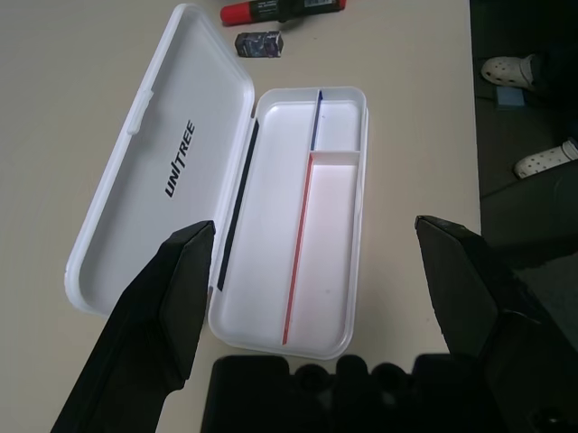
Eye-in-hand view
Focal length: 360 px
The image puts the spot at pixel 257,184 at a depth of 26 centimeters.
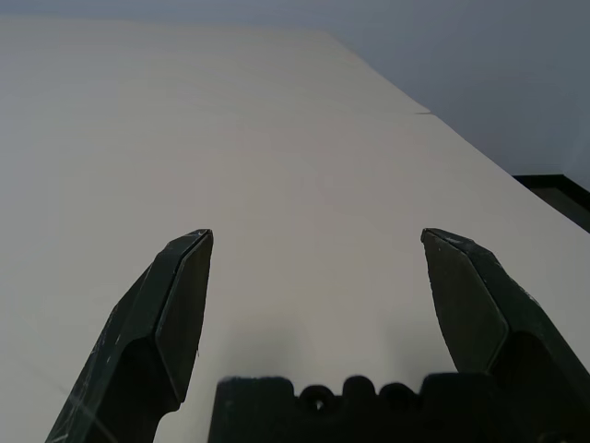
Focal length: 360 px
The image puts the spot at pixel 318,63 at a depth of 64 centimeters.
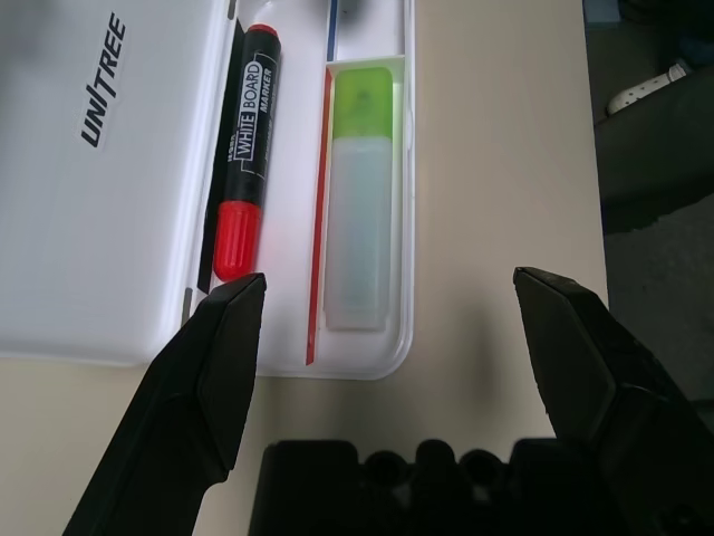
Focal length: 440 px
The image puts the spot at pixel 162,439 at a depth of 7 centimeters.
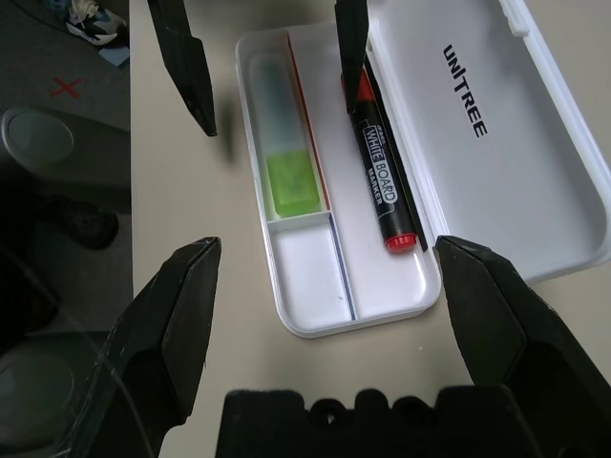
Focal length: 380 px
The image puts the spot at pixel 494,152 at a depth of 17 centimeters.
